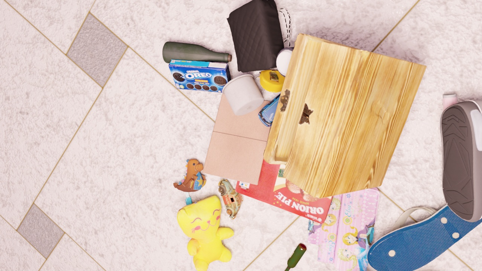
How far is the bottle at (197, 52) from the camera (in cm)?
86.6
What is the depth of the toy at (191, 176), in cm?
95.5
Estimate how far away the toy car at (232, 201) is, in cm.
92.9
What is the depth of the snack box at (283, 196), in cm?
86.1
